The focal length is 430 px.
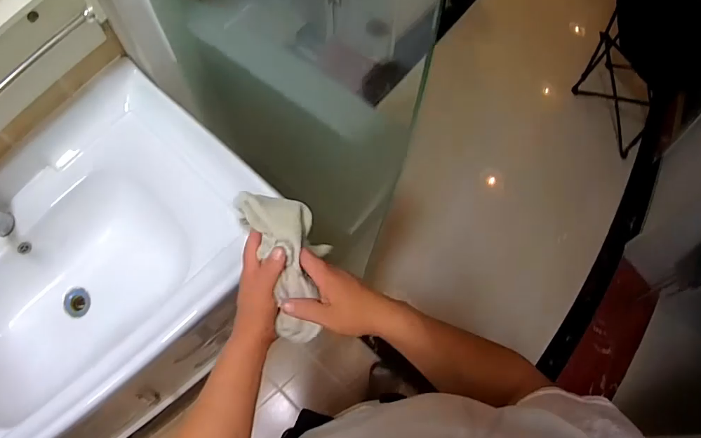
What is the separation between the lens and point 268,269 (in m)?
0.465

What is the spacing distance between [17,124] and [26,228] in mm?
210

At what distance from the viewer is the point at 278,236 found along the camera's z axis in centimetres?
47.5

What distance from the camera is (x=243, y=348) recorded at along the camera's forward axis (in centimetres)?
44.9

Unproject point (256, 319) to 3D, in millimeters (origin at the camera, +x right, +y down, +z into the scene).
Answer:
(-98, 110, 454)

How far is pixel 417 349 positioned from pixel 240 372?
0.193 metres

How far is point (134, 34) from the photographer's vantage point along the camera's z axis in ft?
2.094

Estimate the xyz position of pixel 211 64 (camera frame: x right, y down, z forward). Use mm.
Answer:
(-274, -317, 805)

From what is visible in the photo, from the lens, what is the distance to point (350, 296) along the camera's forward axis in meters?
0.457

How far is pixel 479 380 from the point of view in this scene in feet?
1.362

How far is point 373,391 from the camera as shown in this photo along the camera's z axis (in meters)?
1.346

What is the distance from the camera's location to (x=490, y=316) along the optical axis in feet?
6.598

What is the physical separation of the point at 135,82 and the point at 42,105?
189 mm

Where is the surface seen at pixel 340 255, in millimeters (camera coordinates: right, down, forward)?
(-26, 95, 1156)

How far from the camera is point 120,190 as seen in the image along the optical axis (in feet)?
2.361
